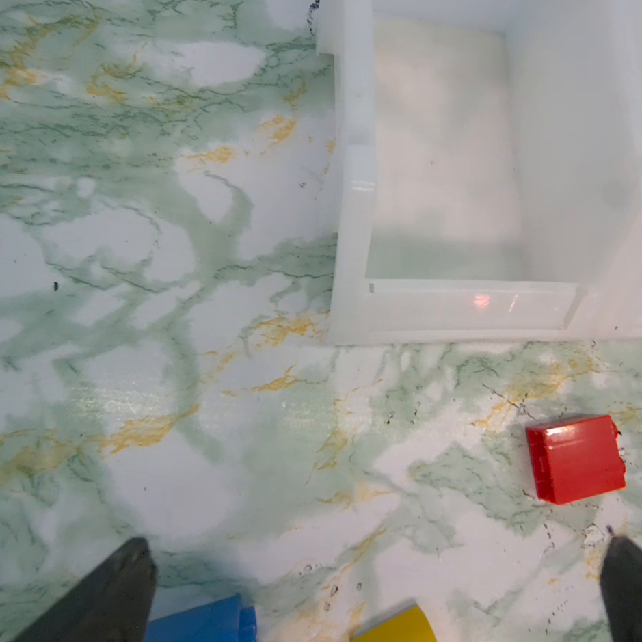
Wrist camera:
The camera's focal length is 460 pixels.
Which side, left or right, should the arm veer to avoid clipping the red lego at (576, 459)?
left
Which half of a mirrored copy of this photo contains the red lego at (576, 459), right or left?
left
